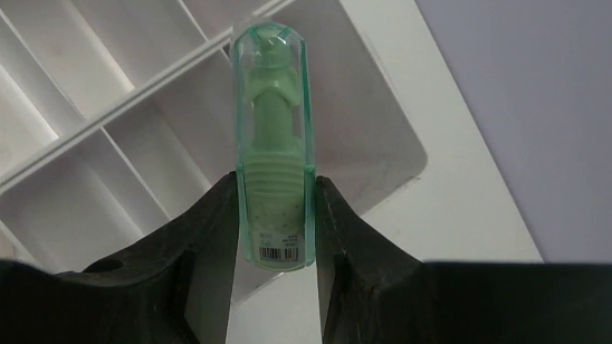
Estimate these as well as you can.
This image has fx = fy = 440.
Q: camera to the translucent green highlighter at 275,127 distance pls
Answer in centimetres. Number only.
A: 12.7
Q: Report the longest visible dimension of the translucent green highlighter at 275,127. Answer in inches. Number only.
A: 3.0
